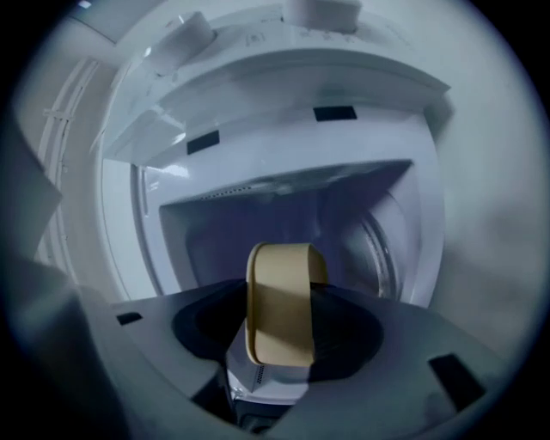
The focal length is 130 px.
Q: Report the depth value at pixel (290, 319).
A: 76 millimetres or so.
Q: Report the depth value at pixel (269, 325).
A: 76 millimetres or so.
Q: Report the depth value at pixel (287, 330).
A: 73 millimetres or so.
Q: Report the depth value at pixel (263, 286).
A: 88 millimetres or so.
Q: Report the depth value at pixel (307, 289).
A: 82 millimetres or so.
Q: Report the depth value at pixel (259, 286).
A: 88 millimetres or so.
